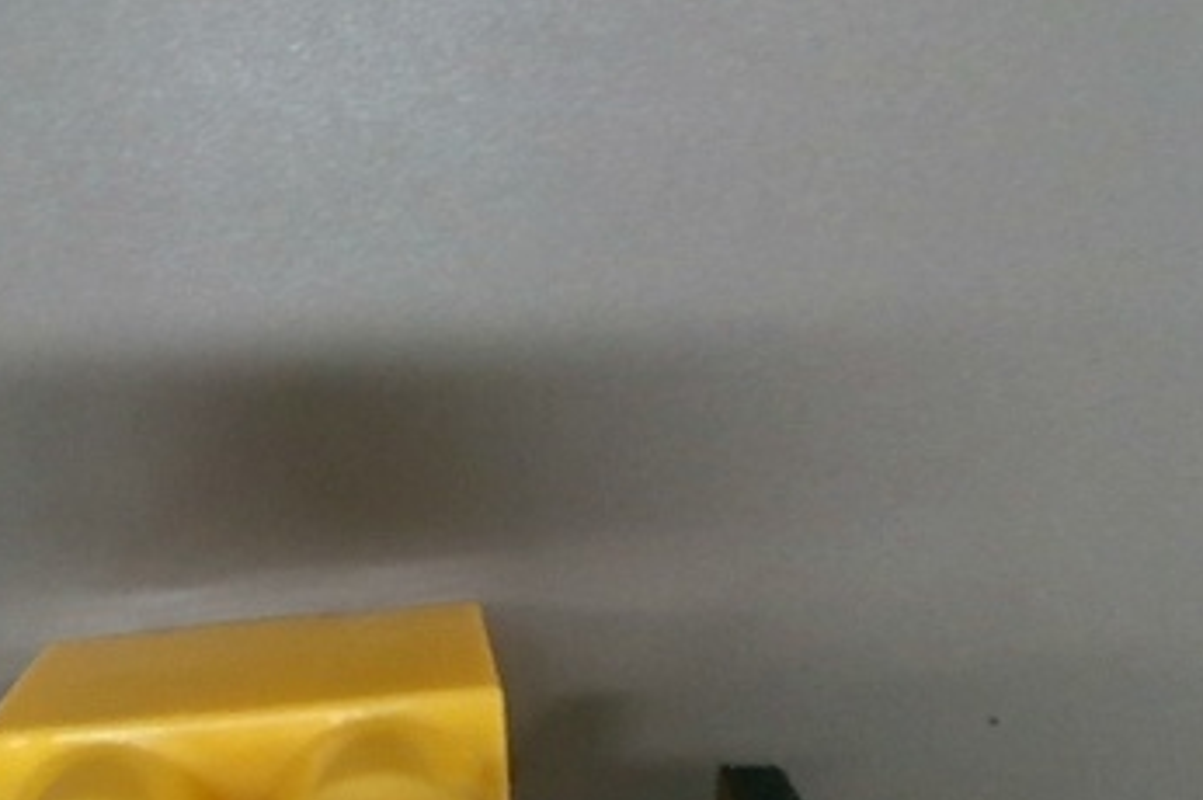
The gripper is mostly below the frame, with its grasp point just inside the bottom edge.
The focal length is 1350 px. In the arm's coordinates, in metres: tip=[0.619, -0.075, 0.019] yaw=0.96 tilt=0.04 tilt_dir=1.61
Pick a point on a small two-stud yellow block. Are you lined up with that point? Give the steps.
Small two-stud yellow block: pixel (199, 798)
Spot straight below the gripper: (322, 792)
Error right in the image ~ -0.014 m
Error up in the image ~ 0.001 m
Image right, in the arm's axes = (cos(yaw), sin(yaw)) = (cos(0.96), sin(0.96)) = (0.574, 0.819)
Image up, in the arm's axes = (-sin(yaw), cos(yaw)) = (-0.819, 0.574)
Move = error right * image right + error up * image up = -0.014 * (0.574, 0.819) + 0.001 * (-0.819, 0.574) = (-0.009, -0.011) m
Goal = tip + move = (0.619, -0.075) + (-0.009, -0.011) = (0.610, -0.086) m
Length of the move = sqrt((-0.009)**2 + (-0.011)**2) = 0.014 m
Lined up (within 0.02 m)? 0.014 < 0.02, so yes
